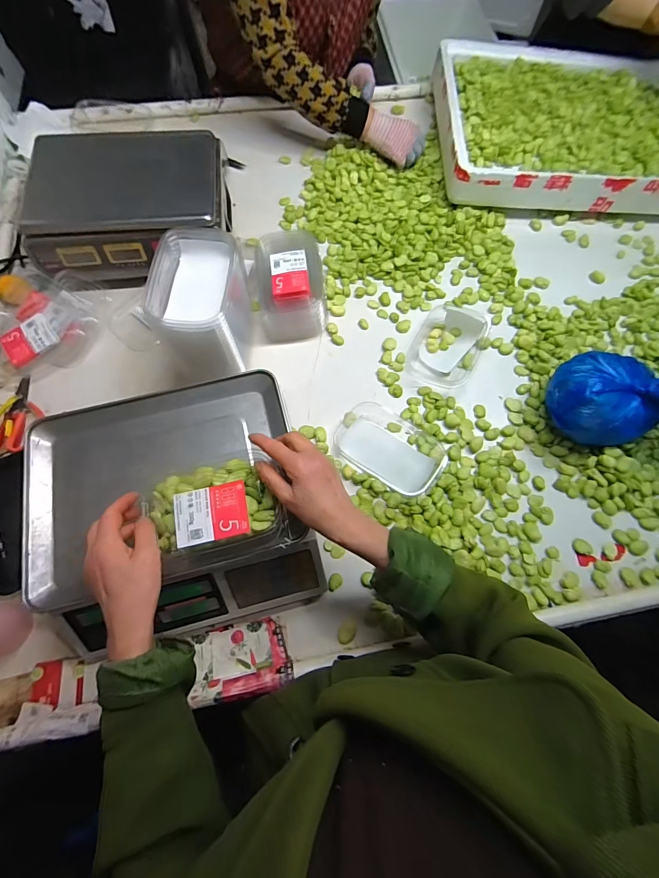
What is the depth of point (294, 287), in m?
0.602
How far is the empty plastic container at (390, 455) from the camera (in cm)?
57.6
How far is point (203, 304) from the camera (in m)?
0.510
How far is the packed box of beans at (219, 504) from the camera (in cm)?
42.5
